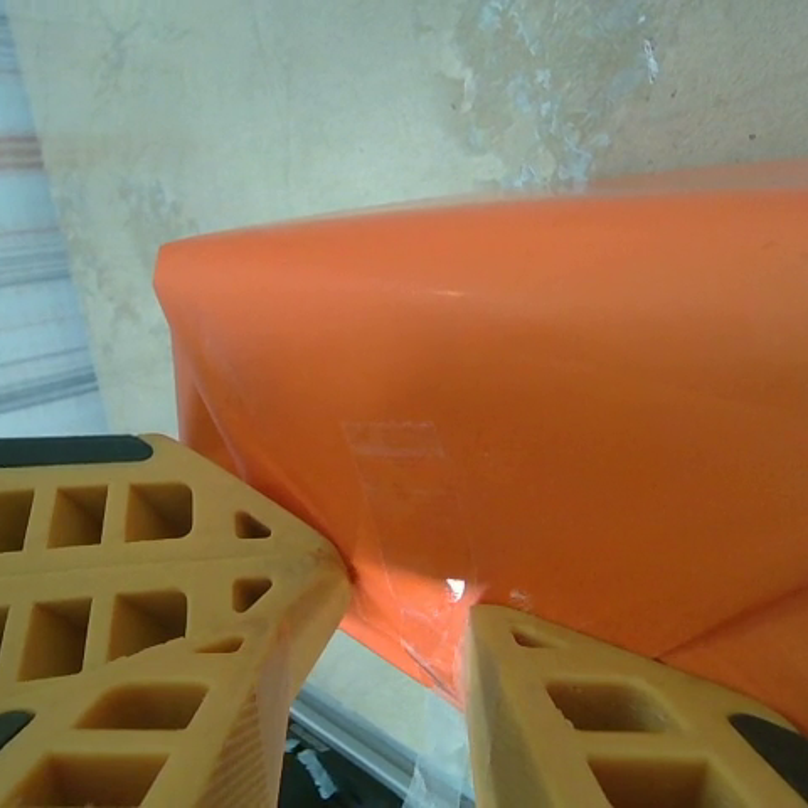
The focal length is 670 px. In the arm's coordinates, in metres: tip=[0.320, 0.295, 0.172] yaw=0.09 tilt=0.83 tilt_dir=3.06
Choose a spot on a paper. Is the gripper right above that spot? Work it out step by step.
Paper: at (598, 369)
Spot straight below the gripper: (412, 619)
Offset right in the image ≈ 0.026 m
Offset up in the image ≈ 0.045 m
Image right, in the arm's axes = (cos(yaw), sin(yaw)) = (cos(0.09), sin(0.09)) = (0.996, 0.090)
Image up, in the arm's axes = (-sin(yaw), cos(yaw)) = (-0.090, 0.996)
Move = offset right · image right + offset up · image up = 0.026 · (0.996, 0.090) + 0.045 · (-0.090, 0.996) = (0.022, 0.047) m
Target = tip + move = (0.320, 0.295) + (0.022, 0.047) = (0.342, 0.342) m
Distance to move = √(0.022² + 0.047²) = 0.052 m
Lined up (within 0.02 m)? 0.052 ≥ 0.02, so no
